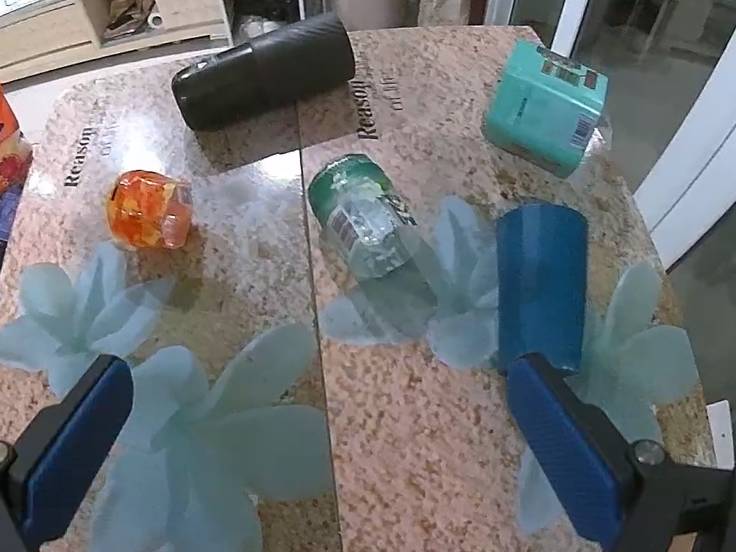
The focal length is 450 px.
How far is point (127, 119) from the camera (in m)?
0.46
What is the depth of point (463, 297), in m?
0.33
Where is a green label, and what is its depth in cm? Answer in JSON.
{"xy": [366, 217], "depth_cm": 30.2}
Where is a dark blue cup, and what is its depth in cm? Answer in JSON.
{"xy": [542, 286], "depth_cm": 26.8}
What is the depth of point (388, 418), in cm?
28.7
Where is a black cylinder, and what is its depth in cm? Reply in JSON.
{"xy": [264, 82], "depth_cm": 39.4}
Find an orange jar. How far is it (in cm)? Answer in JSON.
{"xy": [151, 211], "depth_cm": 31.9}
